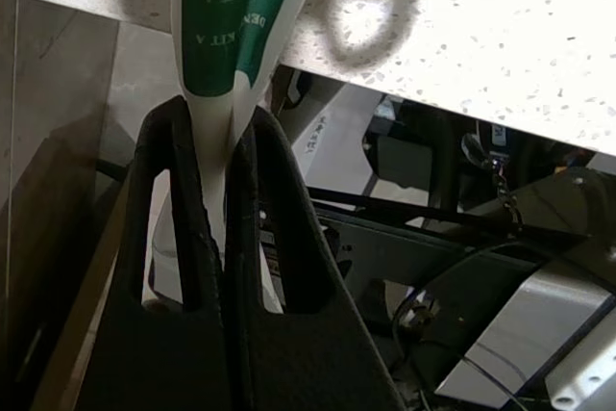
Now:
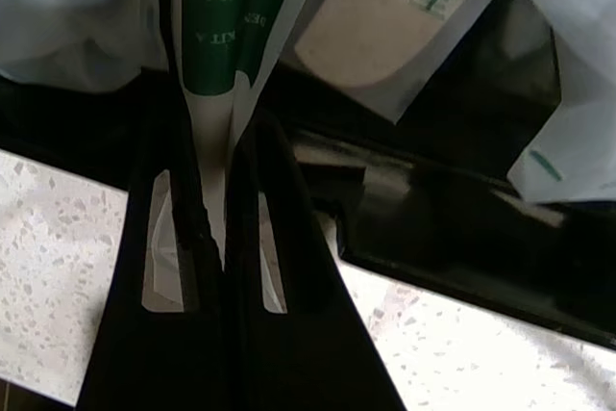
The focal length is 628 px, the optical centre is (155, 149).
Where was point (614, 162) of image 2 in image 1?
out of view
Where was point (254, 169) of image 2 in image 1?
on the gripper
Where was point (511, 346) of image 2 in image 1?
out of view
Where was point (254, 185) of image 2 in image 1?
on the gripper
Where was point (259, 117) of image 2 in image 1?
on the gripper
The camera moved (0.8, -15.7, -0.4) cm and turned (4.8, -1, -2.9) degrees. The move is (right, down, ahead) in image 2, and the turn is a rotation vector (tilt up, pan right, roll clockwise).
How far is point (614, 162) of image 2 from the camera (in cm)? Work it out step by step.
Same point in image 1: out of view, so can't triangulate
Depth by eye ≈ 10.9 cm
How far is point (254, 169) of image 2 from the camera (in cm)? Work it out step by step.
Same point in image 1: it moves with the camera, so can't triangulate
Depth by eye ≈ 11.4 cm
